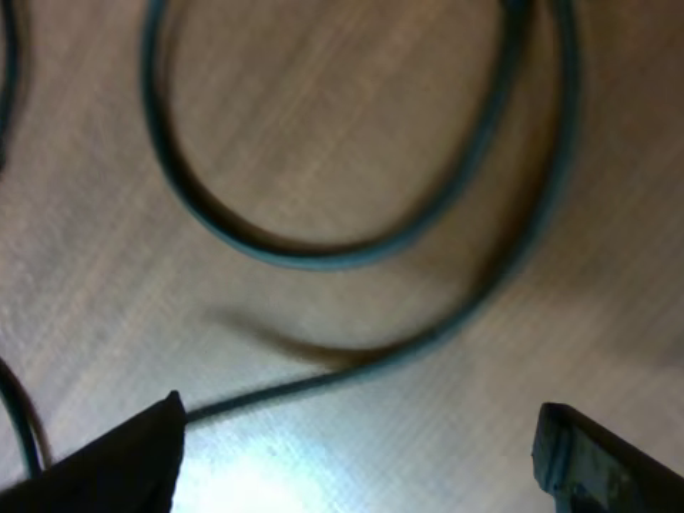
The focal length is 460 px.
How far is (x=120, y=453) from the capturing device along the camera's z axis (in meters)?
0.073

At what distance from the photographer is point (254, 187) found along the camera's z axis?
0.503 ft

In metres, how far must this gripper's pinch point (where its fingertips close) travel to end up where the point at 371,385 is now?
0.047

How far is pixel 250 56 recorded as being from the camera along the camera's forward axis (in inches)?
5.95

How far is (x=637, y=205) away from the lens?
0.365ft

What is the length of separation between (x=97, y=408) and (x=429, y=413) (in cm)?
13.3

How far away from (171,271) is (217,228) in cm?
2.5

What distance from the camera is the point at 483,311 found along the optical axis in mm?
127

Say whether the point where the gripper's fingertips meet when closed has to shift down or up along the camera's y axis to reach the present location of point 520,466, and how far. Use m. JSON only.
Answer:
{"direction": "down", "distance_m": 0.024}

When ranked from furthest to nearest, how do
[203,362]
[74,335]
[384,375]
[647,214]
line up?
1. [74,335]
2. [203,362]
3. [384,375]
4. [647,214]

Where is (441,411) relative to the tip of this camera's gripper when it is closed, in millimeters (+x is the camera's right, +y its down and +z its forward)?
(24, 11, 39)

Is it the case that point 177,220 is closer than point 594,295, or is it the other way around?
point 594,295

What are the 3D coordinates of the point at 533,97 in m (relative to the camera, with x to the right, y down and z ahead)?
(0.051, -0.042, 0.119)

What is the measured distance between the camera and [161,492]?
8.7 cm

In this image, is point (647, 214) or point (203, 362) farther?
point (203, 362)

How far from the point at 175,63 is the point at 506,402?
15.4cm

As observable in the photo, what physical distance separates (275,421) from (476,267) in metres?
0.084

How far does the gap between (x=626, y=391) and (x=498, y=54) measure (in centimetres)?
9.5

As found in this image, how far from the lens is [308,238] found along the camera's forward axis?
147 mm

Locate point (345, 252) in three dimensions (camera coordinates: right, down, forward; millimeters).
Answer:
(1, -1, 142)

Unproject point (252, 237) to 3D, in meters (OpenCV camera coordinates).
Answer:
(-0.029, -0.006, 0.155)

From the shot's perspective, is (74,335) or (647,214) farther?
(74,335)

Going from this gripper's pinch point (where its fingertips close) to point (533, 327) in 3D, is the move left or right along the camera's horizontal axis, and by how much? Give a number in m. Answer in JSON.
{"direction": "right", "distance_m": 0.047}

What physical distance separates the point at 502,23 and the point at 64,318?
7.49 inches

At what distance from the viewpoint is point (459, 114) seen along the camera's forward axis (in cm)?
12.7

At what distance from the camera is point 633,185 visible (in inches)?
4.39

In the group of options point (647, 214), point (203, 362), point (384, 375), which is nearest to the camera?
point (647, 214)
